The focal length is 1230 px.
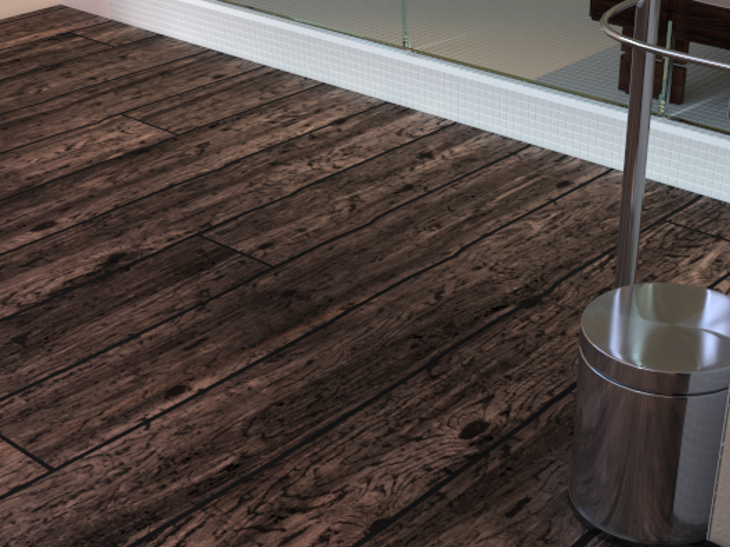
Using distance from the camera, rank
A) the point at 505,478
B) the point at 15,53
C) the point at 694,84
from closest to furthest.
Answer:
the point at 505,478 < the point at 694,84 < the point at 15,53

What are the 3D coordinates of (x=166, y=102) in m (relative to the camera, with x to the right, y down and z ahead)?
(-0.47, -0.40, 2.97)

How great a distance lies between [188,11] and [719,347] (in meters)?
2.27

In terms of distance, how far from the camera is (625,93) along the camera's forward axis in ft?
8.06

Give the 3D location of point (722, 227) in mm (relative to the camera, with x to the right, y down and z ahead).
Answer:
(675, -88, 2269)

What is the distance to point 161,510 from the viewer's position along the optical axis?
163 cm

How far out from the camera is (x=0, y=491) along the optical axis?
5.51 feet

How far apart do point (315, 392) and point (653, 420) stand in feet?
2.01

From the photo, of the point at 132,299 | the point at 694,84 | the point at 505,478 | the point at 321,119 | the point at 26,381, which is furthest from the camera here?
the point at 321,119

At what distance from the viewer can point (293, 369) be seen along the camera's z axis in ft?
6.25

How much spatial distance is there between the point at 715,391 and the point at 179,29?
7.70 ft

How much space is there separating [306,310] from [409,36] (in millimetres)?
989

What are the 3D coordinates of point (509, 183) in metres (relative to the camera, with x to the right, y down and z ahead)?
(0.29, -0.18, 2.48)

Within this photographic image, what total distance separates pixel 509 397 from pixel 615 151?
0.87m

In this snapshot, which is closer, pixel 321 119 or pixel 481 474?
pixel 481 474

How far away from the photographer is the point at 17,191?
2.54 m

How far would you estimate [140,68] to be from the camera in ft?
10.5

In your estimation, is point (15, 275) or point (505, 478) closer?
point (505, 478)

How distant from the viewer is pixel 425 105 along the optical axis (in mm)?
2839

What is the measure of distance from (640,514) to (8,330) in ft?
3.61

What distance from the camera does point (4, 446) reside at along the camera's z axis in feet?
5.80

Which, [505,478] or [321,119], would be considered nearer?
[505,478]

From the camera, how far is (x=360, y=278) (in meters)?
2.15
